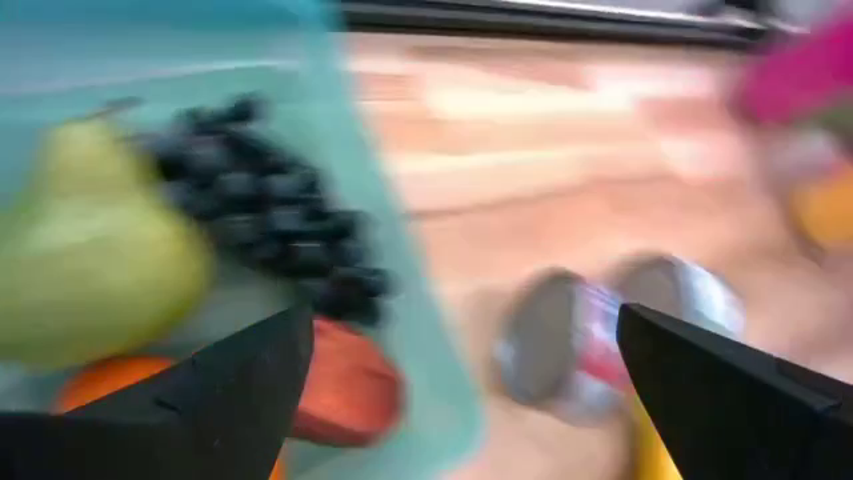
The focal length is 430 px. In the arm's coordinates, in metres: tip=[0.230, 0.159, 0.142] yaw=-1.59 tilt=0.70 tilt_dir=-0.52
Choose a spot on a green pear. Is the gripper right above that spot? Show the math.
Green pear: at (87, 254)
Going straight down, the gripper lands at: (367, 336)
Offset right in the picture ~ -0.112 m
Offset up in the picture ~ 0.028 m
Picture right, in the arm's axes = (cos(yaw), sin(yaw)) = (cos(-1.59), sin(-1.59)) = (-0.019, -1.000)
Picture up, in the arm's axes = (-sin(yaw), cos(yaw)) = (1.000, -0.019)
Move = offset right * picture right + offset up * picture up = -0.112 * (-0.019, -1.000) + 0.028 * (1.000, -0.019) = (0.030, 0.111) m
New position = tip + move = (0.230, 0.159) + (0.030, 0.111) = (0.260, 0.270) m
Length of the move = sqrt(0.030**2 + 0.111**2) = 0.115 m
Lined up (within 0.02 m)? 0.115 >= 0.02, so no
